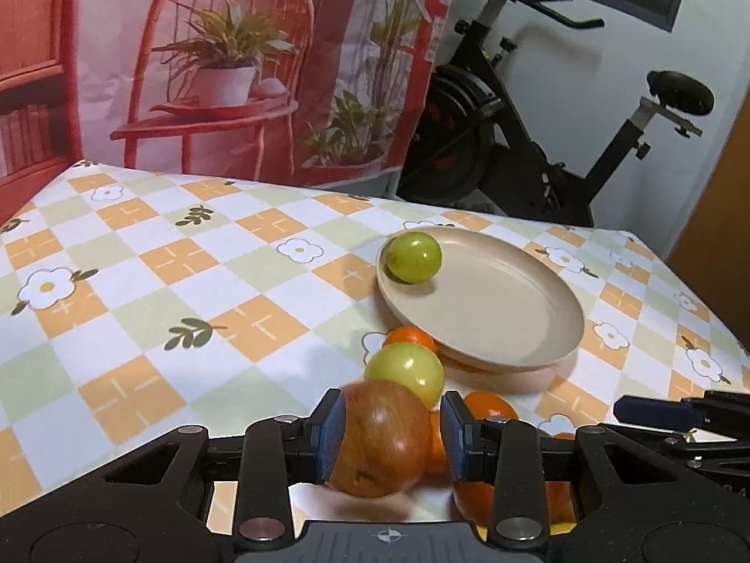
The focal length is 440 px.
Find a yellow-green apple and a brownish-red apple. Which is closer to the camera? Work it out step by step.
Yellow-green apple: at (408, 373), depth ≈ 24.2 cm
Brownish-red apple: at (379, 446), depth ≈ 19.2 cm
Compare the depths: 19.2 < 24.2
Answer: brownish-red apple
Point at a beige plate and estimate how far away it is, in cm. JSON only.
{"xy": [516, 310], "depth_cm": 39.5}
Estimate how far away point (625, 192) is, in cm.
134.3
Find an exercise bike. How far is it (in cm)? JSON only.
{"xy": [516, 174], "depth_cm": 131.0}
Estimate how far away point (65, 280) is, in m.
0.291
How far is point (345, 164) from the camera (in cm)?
120.9
